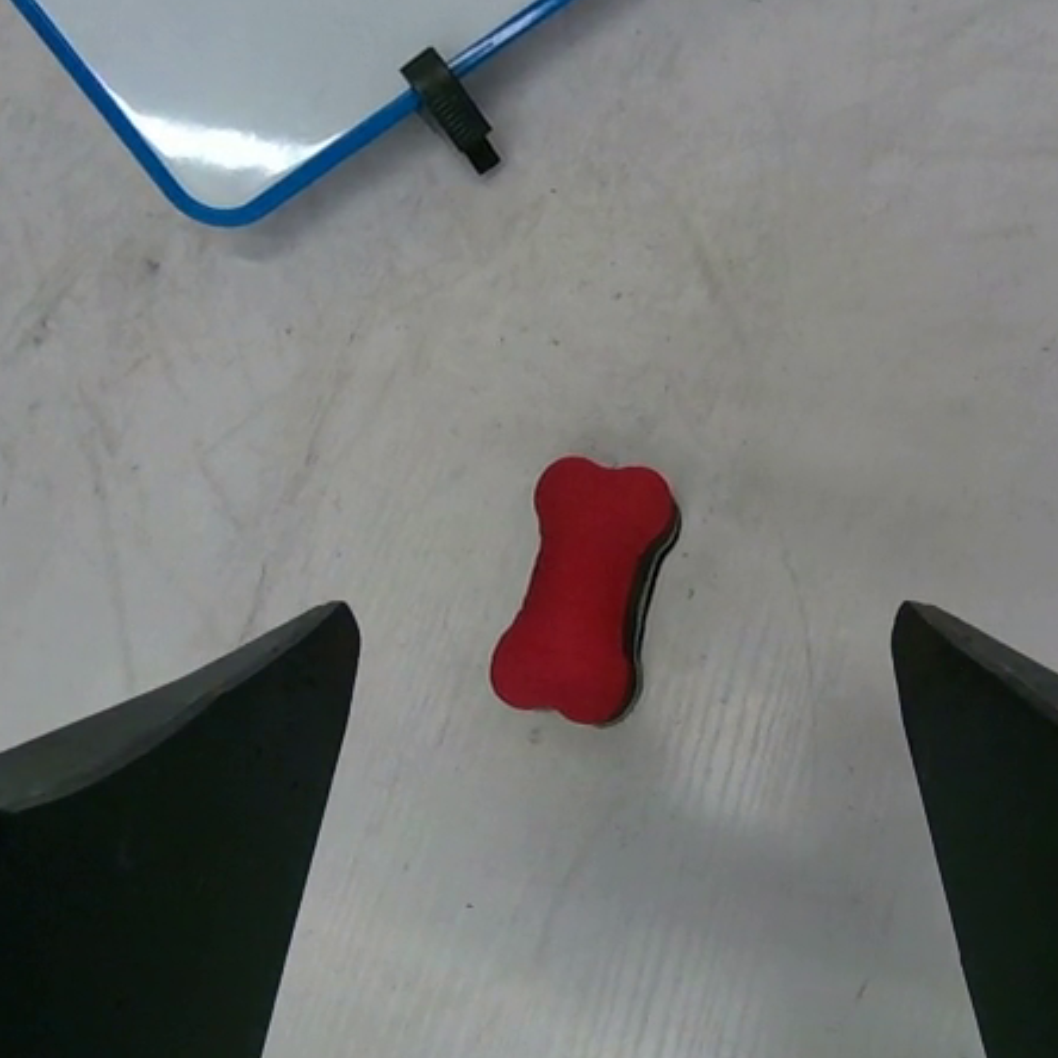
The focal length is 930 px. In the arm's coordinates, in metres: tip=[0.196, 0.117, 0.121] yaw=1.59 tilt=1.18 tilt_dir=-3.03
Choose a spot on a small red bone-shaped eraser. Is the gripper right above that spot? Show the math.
Small red bone-shaped eraser: pixel (565, 658)
Spot straight below the gripper: (712, 703)
Error right in the image ≈ -0.036 m
Error up in the image ≈ 0.010 m
Image right, in the arm's axes = (cos(yaw), sin(yaw)) = (cos(1.59), sin(1.59)) = (-0.019, 1.000)
Image up, in the arm's axes = (-sin(yaw), cos(yaw)) = (-1.000, -0.019)
Move = error right × image right + error up × image up = -0.036 × (-0.019, 1.000) + 0.010 × (-1.000, -0.019) = (-0.009, -0.036) m
Target = tip + move = (0.196, 0.117) + (-0.009, -0.036) = (0.187, 0.081) m
Distance to move = √((-0.009)² + (-0.036)²) = 0.037 m
Lined up (within 0.02 m)? 0.037 ≥ 0.02, so no
